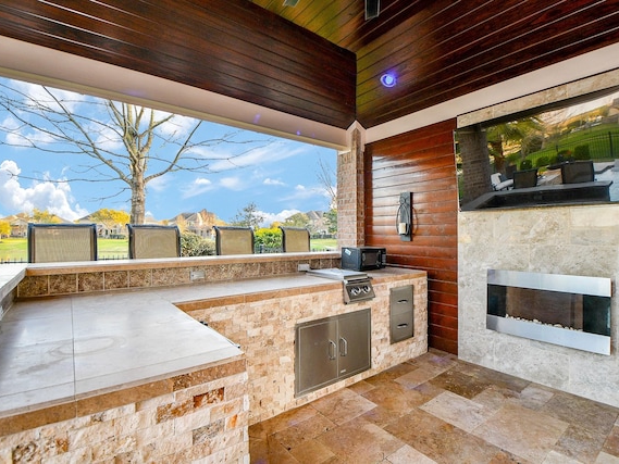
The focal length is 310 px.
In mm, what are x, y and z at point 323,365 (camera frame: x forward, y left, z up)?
(2453, -116, -1068)

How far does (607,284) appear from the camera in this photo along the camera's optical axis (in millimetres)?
2284

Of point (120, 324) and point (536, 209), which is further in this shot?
point (536, 209)

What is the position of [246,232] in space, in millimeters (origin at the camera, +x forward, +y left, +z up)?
(3629, 736, -1)

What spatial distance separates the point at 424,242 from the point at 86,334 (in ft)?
10.6

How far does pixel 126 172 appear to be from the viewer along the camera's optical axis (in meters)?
5.07

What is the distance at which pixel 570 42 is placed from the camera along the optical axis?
2360 millimetres

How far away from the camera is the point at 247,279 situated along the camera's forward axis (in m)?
2.80

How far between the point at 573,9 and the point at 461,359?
3074 millimetres

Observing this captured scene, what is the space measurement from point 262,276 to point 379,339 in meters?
1.25

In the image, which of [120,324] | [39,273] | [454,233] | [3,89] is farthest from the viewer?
[3,89]

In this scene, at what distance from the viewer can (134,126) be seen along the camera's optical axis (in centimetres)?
504

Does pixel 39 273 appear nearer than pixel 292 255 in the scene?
Yes

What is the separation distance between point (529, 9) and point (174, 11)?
2.56 meters

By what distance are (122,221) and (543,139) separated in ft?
18.5

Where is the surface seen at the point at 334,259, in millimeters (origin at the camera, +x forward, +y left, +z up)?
(3628, -300, -322)

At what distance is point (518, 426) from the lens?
2067 mm

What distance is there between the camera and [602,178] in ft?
7.54

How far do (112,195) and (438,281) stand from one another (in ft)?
16.2

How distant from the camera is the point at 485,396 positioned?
247 centimetres

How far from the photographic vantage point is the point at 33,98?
422 cm

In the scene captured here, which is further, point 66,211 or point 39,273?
point 66,211

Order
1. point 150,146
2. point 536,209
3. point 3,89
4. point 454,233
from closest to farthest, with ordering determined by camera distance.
point 536,209 < point 454,233 < point 3,89 < point 150,146
